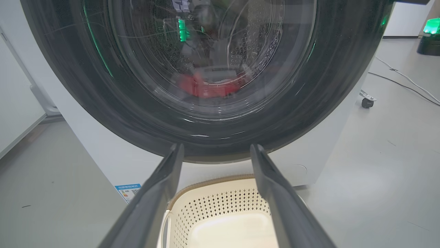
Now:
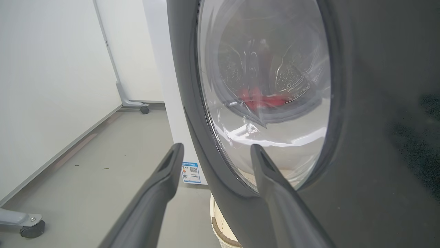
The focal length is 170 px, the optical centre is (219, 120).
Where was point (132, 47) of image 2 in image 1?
hidden
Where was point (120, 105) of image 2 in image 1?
[44, 115]
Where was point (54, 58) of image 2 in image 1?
out of view
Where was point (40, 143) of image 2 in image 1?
out of view
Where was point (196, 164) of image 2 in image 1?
[138, 185]
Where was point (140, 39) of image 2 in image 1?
hidden
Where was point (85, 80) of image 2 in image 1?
out of view
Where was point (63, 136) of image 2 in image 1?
out of view
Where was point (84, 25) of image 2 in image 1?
out of view
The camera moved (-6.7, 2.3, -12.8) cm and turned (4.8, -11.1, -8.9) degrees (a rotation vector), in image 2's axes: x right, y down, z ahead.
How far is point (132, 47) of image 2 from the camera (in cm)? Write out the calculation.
Same point in image 1: hidden, so can't triangulate
Depth ≈ 102.4 cm
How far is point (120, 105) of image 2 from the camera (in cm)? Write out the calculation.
Same point in image 1: (44, 115)
Lens distortion: too large to triangulate
Depth ≈ 122.8 cm
